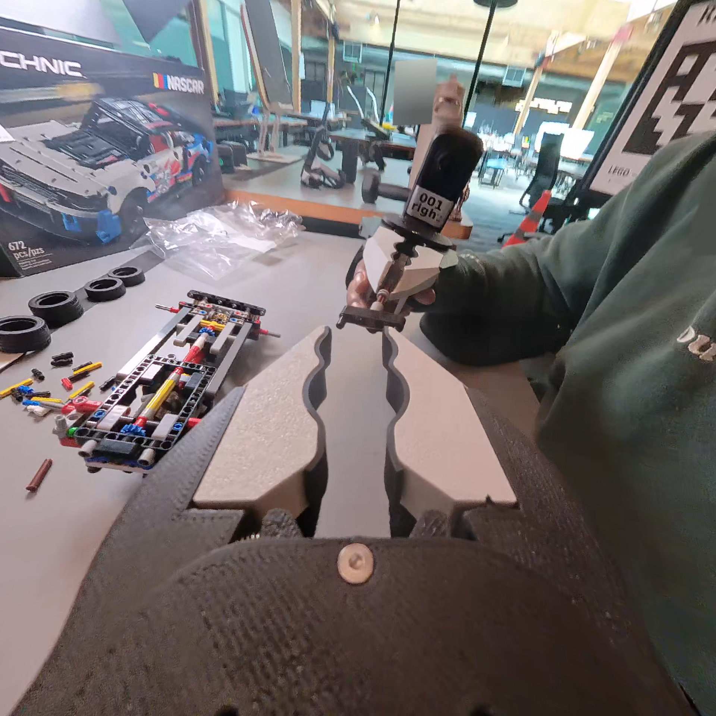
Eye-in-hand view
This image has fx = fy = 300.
- deeper object, pixel (571, 418) vs pixel (297, 512): Pixel (571, 418).
- farther target (pixel (251, 247), pixel (352, 336)): Pixel (251, 247).
- sensor-to-pixel (173, 712) distance: 1.4 in.
- pixel (307, 179) z distance from camera: 30.3 in.
- line length pixel (173, 712) to pixel (266, 200): 31.0 in.
- pixel (266, 200) camera range: 27.0 in.
